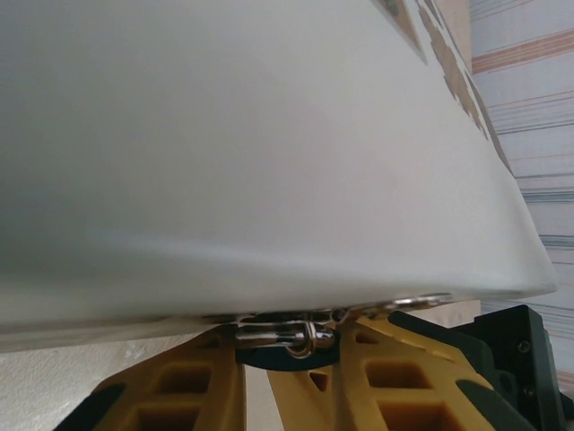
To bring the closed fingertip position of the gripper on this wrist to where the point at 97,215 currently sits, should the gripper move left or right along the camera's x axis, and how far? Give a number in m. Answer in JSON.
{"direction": "left", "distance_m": 0.024}

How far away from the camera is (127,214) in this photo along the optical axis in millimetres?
45

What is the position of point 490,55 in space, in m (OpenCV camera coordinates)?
(0.340, -0.259, 0.569)

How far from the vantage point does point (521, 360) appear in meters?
0.125

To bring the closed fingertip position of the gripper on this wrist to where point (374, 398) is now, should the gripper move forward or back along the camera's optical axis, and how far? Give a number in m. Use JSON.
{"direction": "back", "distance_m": 0.036}

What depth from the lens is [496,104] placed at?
22.50 inches

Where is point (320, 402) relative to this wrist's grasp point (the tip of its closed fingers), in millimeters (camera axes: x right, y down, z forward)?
(10, 20, 6)

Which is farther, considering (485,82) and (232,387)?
(485,82)

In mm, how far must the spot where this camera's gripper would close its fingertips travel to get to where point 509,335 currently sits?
96

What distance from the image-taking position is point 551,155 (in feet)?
1.746

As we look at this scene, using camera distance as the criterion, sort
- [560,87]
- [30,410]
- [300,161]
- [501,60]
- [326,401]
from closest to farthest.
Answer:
[300,161] < [326,401] < [30,410] < [560,87] < [501,60]

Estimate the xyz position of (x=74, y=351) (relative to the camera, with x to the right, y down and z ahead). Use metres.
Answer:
(-0.082, 0.054, 0.136)

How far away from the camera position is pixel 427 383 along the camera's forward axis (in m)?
0.063

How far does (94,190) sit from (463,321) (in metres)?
0.555

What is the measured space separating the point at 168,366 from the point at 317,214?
0.143ft

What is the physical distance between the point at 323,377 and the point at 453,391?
5.2 centimetres

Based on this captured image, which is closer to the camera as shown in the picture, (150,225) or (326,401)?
(150,225)

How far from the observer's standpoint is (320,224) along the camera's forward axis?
64mm

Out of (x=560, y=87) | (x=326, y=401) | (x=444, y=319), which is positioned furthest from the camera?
(x=560, y=87)

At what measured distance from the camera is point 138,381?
65mm

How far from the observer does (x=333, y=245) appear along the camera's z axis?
0.065 meters

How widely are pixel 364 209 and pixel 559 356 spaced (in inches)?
27.16

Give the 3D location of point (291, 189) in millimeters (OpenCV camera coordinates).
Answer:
(1, -4, 61)

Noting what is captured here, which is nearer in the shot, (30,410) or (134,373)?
(134,373)

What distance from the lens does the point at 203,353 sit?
76mm

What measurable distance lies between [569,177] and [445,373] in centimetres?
61.3
